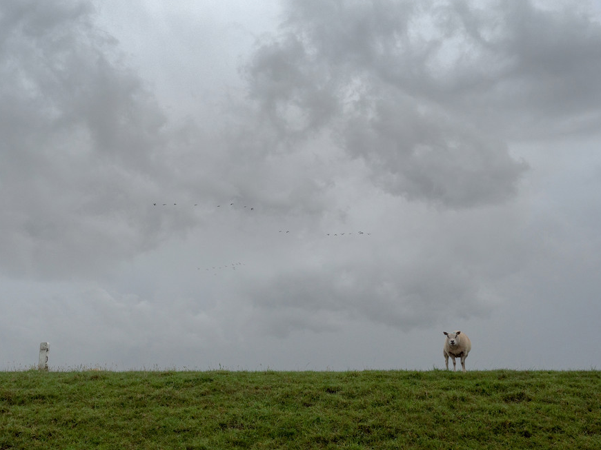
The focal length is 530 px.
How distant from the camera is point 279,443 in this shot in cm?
1551

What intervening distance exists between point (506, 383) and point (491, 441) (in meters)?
5.02

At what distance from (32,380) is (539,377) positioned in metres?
20.7

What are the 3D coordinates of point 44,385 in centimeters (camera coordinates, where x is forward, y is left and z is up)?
(2013, 1022, -645)

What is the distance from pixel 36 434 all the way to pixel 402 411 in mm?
11798

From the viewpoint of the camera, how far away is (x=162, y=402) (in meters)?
18.4

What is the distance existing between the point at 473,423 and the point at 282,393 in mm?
6456

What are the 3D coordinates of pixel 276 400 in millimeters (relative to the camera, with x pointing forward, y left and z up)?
(18507, 879, -6289)

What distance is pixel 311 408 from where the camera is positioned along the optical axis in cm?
1775

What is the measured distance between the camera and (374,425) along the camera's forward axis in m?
16.5

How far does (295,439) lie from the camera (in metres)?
15.7

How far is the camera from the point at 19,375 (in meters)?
22.2

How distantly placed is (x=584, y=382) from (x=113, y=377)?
18618 millimetres

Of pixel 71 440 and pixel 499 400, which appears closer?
pixel 71 440

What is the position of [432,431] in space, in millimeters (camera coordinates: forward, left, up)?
(16314, -4015, -6368)

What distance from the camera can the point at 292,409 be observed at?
1776 centimetres

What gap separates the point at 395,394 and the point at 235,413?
19.0 ft

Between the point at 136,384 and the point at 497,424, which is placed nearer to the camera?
the point at 497,424

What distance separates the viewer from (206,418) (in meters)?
17.0

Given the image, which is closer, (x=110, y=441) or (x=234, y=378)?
(x=110, y=441)

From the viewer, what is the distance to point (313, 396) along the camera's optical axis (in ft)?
61.9
